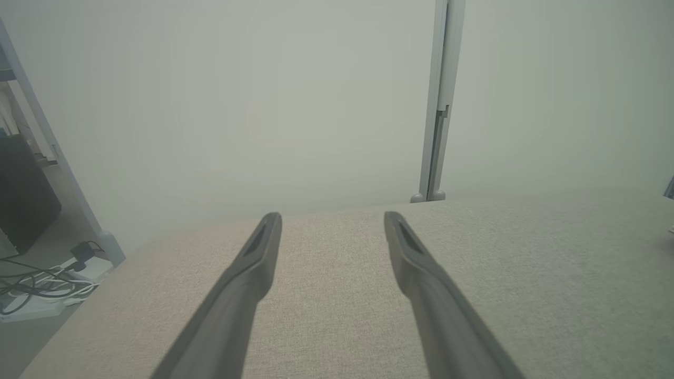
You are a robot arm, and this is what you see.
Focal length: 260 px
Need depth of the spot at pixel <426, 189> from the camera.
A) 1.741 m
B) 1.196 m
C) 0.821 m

C)

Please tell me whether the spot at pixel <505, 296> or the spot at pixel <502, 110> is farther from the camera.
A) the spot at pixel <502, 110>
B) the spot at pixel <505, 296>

A)

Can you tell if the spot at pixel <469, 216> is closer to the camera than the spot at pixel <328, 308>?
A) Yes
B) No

B)

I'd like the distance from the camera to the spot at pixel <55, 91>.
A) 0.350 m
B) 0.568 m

B)

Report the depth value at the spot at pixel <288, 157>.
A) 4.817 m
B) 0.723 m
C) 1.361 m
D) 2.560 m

B)

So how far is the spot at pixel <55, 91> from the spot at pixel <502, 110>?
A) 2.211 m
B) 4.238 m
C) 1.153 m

C)

